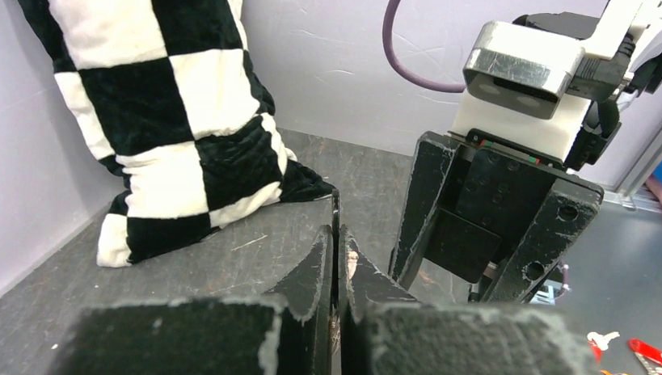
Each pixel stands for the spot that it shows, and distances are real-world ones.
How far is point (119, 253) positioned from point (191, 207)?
151mm

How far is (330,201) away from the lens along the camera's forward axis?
28.58 inches

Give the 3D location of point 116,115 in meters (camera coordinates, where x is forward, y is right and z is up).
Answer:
(0.565, -0.343, 0.115)

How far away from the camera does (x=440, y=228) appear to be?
214 mm

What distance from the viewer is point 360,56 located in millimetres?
784

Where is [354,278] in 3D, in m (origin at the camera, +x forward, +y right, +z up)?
(0.090, 0.006, -0.024)

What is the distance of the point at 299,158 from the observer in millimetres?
841

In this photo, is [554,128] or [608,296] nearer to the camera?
[554,128]

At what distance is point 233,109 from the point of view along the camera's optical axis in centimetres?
62.2

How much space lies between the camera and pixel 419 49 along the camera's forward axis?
728mm

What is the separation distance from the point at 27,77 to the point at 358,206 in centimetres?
59.7

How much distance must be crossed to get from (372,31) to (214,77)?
352mm

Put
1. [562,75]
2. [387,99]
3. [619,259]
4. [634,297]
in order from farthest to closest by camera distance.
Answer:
[387,99] → [619,259] → [634,297] → [562,75]

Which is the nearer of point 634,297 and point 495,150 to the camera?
point 495,150

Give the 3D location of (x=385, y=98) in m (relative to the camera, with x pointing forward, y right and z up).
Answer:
(0.820, 0.130, 0.210)

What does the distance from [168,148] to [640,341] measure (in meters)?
0.79

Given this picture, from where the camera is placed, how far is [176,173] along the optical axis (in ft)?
1.88

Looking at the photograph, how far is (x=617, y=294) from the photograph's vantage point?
55.6 cm

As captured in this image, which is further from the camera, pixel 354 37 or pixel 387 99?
pixel 387 99

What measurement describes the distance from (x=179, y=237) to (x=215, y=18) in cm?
37.7

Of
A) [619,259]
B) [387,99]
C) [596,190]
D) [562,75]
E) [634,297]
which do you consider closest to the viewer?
[562,75]

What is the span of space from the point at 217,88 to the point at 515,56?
547 mm

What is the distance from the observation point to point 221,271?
598 millimetres
